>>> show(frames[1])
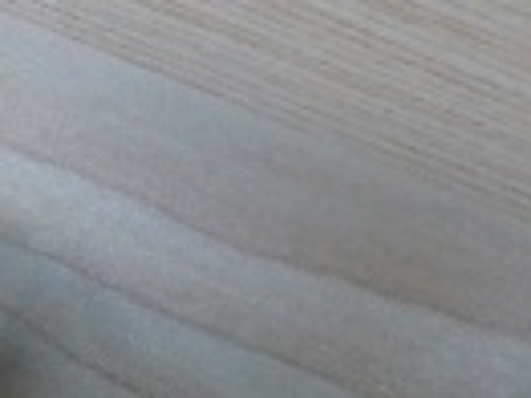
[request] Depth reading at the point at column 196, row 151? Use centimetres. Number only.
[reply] 11.8
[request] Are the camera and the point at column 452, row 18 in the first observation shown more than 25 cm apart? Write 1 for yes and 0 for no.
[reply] 0
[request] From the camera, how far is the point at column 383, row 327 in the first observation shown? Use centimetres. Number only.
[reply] 10.7
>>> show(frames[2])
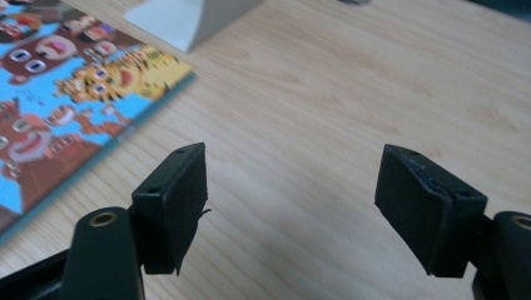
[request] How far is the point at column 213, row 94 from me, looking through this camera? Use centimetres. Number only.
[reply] 20.7
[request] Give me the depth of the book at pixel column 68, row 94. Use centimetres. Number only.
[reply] 18.2
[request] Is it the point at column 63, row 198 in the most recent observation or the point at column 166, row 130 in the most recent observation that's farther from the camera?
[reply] point at column 166, row 130 in the most recent observation
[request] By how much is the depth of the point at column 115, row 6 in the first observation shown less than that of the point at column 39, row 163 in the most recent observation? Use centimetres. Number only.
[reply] 2.5
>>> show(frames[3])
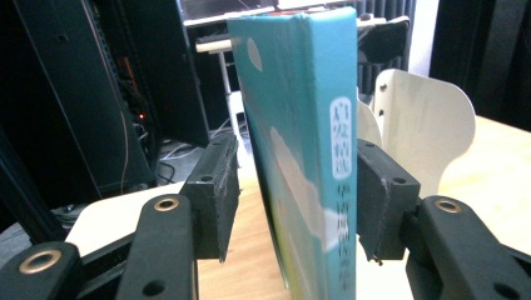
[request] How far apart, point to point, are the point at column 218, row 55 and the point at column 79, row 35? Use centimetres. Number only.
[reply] 78.3
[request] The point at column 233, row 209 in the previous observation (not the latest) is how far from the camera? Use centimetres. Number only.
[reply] 15.9
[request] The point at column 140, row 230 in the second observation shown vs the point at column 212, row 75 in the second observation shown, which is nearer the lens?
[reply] point at column 140, row 230 in the second observation shown
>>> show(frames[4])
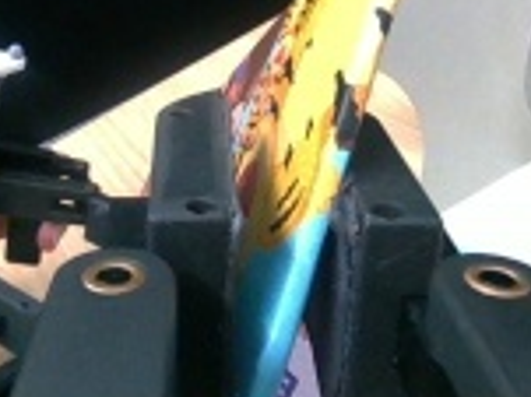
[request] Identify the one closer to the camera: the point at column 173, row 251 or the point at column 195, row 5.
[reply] point at column 173, row 251
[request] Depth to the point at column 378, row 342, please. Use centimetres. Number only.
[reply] 8.4
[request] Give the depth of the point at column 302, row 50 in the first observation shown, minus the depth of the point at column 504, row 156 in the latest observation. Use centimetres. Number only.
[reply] -30.5
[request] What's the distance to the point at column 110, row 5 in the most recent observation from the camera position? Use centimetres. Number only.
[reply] 127.7
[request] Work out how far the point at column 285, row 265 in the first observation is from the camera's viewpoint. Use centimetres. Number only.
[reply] 11.0
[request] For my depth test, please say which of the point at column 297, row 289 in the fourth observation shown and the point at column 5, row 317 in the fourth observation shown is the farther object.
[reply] point at column 5, row 317 in the fourth observation shown
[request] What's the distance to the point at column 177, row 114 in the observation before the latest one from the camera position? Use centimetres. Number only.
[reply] 177.4
